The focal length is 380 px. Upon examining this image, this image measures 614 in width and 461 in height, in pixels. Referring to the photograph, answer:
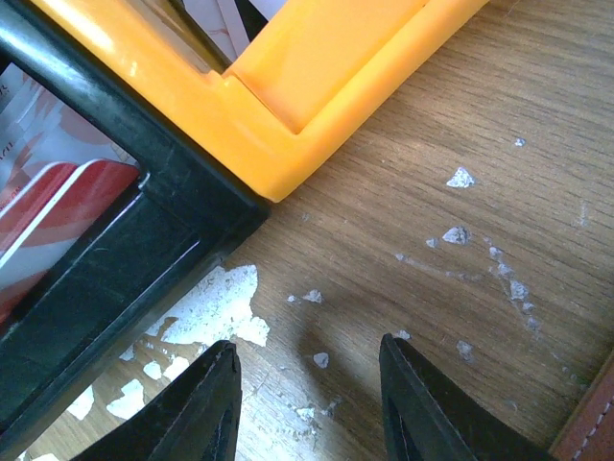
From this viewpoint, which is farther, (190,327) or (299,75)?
(190,327)

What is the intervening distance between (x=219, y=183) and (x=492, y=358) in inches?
3.05

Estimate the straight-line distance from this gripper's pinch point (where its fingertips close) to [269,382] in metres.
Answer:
0.03

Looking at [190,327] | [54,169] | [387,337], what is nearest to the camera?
[54,169]

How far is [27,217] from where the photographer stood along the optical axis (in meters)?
0.07

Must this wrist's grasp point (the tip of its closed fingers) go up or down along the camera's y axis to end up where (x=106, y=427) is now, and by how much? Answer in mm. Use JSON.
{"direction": "down", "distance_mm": 38}

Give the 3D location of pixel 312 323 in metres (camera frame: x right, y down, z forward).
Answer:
(0.001, 0.027, 0.111)

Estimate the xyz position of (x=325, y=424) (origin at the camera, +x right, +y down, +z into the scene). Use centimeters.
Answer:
(0.5, 5.4, 10.5)

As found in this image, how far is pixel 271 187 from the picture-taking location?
0.09m

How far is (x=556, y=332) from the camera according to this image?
8.7 cm

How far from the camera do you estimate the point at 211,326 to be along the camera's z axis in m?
0.12

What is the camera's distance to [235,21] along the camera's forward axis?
0.367 ft

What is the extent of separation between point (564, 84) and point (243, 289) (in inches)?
4.18

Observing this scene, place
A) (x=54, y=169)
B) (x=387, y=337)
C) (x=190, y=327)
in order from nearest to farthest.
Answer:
1. (x=54, y=169)
2. (x=387, y=337)
3. (x=190, y=327)

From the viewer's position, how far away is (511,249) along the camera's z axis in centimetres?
9.4

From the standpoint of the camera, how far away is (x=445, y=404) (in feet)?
0.20

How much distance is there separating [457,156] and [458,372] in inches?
2.23

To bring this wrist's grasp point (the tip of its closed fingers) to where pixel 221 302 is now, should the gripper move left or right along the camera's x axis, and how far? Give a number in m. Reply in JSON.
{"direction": "left", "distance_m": 0.029}

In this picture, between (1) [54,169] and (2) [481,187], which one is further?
(2) [481,187]

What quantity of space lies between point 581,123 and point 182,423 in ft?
0.36

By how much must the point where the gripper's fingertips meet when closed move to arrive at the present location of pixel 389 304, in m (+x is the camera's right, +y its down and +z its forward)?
(0.022, -0.013, 0.007)

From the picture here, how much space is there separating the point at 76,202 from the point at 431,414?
79 mm

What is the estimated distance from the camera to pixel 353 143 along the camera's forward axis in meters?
0.11

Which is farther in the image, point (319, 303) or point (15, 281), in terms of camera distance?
point (319, 303)

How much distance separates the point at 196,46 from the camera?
8.8 centimetres

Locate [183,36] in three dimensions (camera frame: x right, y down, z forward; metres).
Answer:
(-0.029, -0.045, 0.086)

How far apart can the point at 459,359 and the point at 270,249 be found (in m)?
0.06
